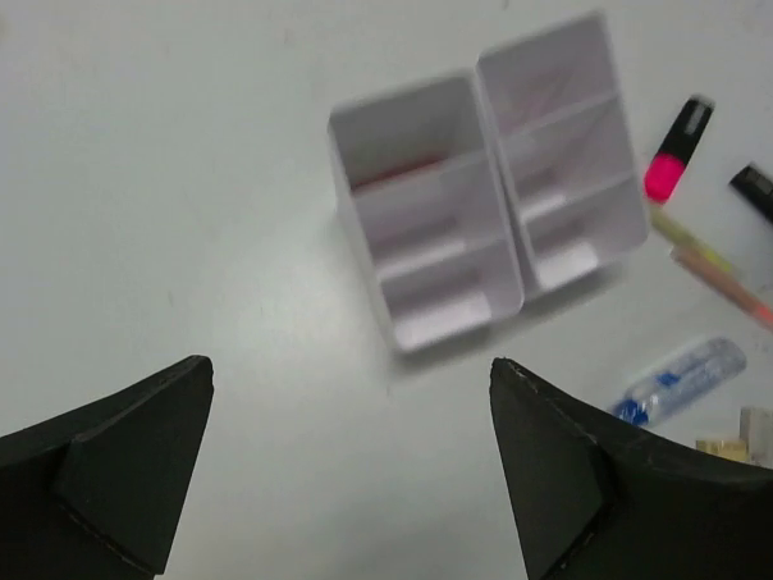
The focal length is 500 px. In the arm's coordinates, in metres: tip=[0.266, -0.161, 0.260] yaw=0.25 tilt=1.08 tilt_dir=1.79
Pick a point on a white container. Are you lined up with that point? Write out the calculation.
White container: at (550, 96)
Spot straight below the gripper: (341, 394)
Offset right in the image ≈ 0.157 m
Offset up in the image ≈ 0.226 m
Image right, in the arm's axes = (cos(yaw), sin(yaw)) = (cos(0.25), sin(0.25)) = (0.969, 0.247)
Image up, in the arm's axes = (-sin(yaw), cos(yaw)) = (-0.247, 0.969)
Move = offset right · image right + offset up · image up = 0.157 · (0.969, 0.247) + 0.226 · (-0.247, 0.969) = (0.096, 0.258) m
Goal = tip + move = (0.266, -0.161) + (0.096, 0.258) = (0.362, 0.097) m
Length of the move = √(0.096² + 0.258²) = 0.275 m
Lined up (within 0.02 m)? 0.275 ≥ 0.02, so no
